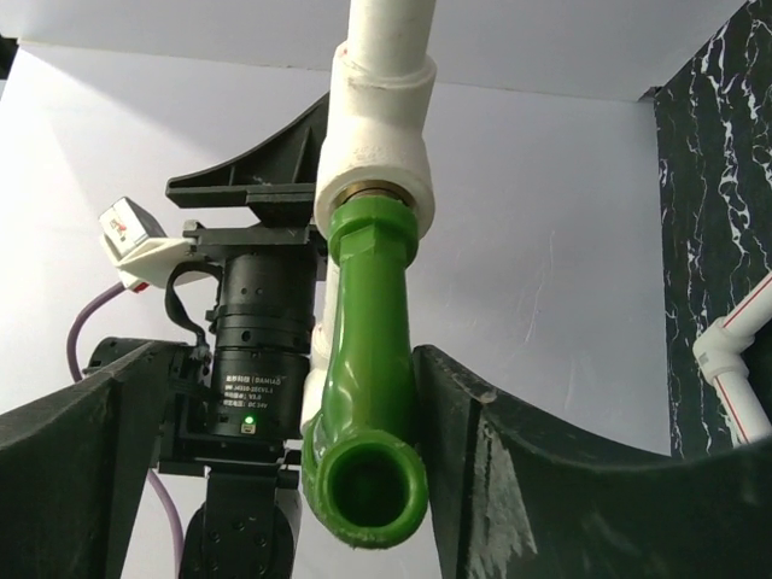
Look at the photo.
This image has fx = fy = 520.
Prompt: Side of the green faucet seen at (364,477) with respect to the end effector: left or right?
Response: Right.

